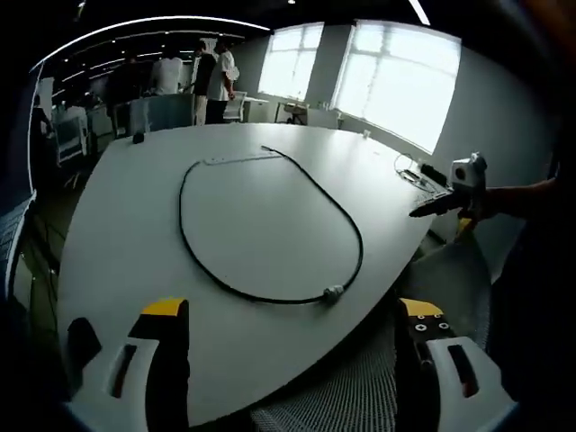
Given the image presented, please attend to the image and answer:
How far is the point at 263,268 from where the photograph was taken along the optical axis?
29.8cm

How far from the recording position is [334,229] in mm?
423

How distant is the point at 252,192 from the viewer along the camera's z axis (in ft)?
1.550

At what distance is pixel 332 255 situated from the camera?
357 millimetres

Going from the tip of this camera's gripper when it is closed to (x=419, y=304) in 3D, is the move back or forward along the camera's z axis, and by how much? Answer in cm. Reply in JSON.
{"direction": "back", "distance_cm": 3.1}

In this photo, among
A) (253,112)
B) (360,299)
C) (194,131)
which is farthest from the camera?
(253,112)

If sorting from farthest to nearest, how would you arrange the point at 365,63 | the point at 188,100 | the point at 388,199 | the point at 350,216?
the point at 365,63 > the point at 188,100 > the point at 388,199 > the point at 350,216

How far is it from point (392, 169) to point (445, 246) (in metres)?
0.875

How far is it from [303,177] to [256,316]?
467 mm

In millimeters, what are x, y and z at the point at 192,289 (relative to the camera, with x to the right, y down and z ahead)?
(-143, 104, 236)

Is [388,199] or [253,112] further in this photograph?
[253,112]

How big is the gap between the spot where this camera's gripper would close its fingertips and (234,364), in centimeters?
14.7

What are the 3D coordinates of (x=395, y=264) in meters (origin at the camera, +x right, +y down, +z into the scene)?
(0.233, 0.104, 0.369)

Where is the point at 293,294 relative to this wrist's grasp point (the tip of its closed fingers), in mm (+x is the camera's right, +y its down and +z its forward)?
(1, 58, 157)

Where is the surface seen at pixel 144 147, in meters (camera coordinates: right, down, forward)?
(-0.631, -0.304, 0.599)

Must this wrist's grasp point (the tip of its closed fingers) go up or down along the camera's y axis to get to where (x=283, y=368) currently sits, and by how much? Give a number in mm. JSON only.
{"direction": "down", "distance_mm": 126}

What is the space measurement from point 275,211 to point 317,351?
300 millimetres

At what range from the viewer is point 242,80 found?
450.6cm

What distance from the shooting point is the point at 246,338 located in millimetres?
201

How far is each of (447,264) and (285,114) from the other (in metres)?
3.687

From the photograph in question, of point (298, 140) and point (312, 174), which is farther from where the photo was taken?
point (298, 140)

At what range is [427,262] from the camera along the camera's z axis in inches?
12.94

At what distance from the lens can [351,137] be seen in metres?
1.599

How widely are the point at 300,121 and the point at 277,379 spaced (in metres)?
3.517

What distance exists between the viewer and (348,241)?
0.399m

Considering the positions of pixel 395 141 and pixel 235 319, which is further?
pixel 395 141

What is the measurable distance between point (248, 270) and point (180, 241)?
137mm
